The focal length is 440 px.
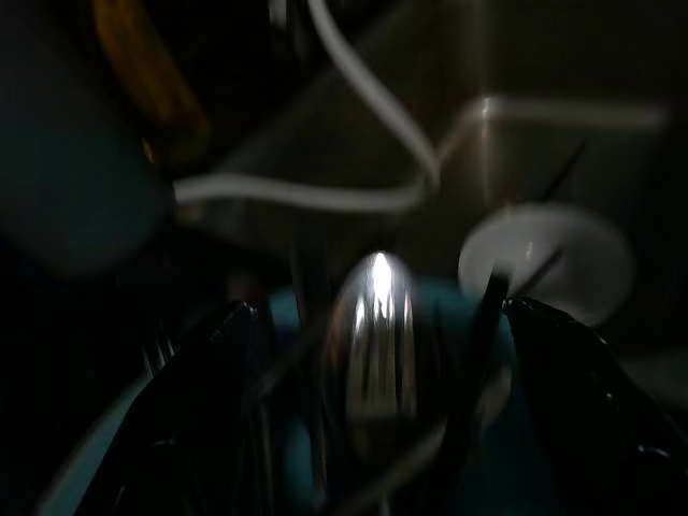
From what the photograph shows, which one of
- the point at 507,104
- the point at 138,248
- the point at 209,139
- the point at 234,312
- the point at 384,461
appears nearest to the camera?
the point at 234,312

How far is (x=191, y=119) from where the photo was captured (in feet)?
1.307

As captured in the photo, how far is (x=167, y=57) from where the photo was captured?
0.365 metres

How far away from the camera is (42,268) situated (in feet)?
1.030

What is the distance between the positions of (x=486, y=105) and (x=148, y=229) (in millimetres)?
529

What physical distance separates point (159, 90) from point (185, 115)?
1.19 inches

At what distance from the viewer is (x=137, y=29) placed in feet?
1.117

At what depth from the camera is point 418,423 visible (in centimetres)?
14.4

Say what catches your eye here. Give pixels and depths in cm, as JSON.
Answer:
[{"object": "spoon bowl", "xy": [371, 334], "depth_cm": 16.5}]

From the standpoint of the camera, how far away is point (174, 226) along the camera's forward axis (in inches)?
13.21

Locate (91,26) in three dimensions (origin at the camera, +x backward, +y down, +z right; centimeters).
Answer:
(-32.1, -16.0, -18.5)

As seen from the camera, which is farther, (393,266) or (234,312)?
(393,266)

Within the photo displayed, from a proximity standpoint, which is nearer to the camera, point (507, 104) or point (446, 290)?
point (446, 290)

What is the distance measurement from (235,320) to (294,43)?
46.6 centimetres

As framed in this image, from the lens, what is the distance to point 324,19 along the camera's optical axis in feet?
1.040

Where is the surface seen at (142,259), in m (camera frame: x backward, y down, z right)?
(-0.315, 0.008, -0.147)

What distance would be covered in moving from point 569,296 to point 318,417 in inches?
14.39

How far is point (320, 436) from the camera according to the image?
148 mm
